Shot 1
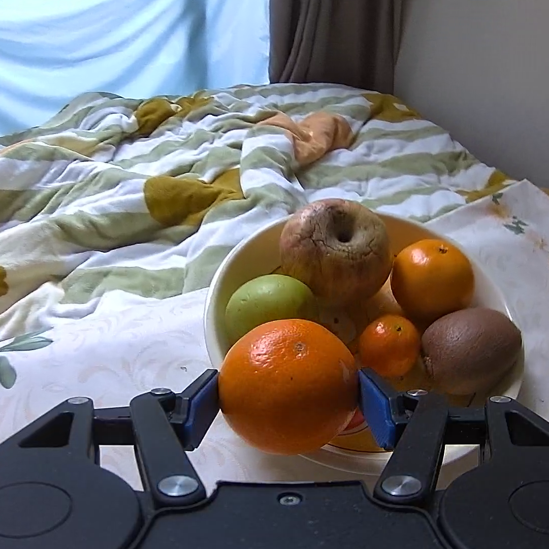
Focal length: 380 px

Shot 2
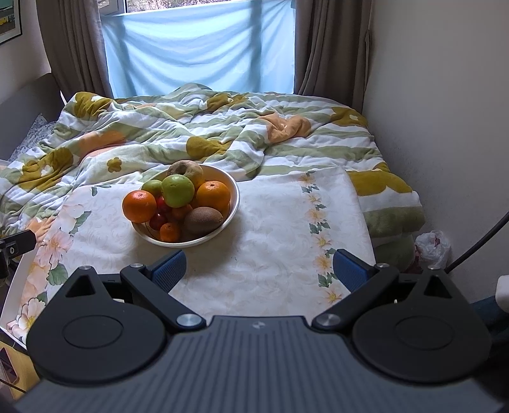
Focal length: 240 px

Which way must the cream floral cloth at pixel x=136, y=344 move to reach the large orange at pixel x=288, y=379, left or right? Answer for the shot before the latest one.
Right.
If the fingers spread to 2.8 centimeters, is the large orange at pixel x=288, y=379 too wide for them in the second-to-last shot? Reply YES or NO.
YES.
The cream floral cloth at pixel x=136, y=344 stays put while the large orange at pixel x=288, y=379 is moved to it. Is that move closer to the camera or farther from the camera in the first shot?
Farther.
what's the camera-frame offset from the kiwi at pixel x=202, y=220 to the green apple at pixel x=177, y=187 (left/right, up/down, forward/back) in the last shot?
Left 4.1 centimeters, up 5.0 centimeters, forward 0.5 centimeters.
